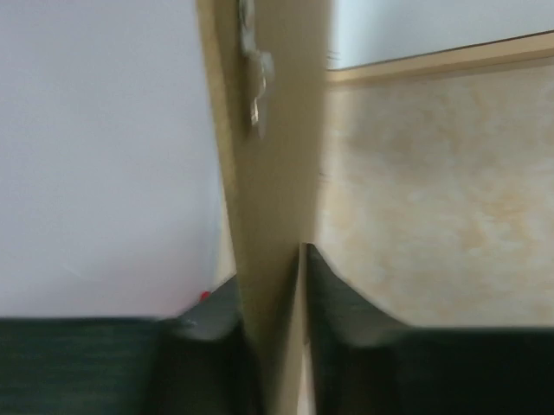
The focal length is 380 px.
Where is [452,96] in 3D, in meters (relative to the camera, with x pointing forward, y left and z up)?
(0.419, -0.200, 0.127)

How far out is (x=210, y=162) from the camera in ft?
2.434

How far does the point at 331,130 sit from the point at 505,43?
234mm

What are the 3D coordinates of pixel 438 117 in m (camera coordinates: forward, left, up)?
(0.430, -0.189, 0.106)

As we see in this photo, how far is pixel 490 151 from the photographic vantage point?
388mm

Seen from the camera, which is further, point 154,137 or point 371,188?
point 154,137

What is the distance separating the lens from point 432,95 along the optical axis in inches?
17.15

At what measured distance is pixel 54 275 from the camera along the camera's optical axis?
1.876 ft

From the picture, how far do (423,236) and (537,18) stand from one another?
0.822 feet

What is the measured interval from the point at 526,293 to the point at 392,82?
11.36 inches

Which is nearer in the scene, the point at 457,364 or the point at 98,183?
the point at 457,364

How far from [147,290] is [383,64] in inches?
21.04

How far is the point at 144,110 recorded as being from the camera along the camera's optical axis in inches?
25.39

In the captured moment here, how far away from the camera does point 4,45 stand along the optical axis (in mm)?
509

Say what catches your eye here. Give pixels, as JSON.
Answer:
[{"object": "board", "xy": [278, 130]}, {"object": "small metal clip", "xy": [267, 68]}]

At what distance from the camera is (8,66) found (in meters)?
0.513

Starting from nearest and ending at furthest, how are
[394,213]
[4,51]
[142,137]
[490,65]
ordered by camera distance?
[490,65] < [394,213] < [4,51] < [142,137]

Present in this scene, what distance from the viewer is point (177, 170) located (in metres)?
0.694
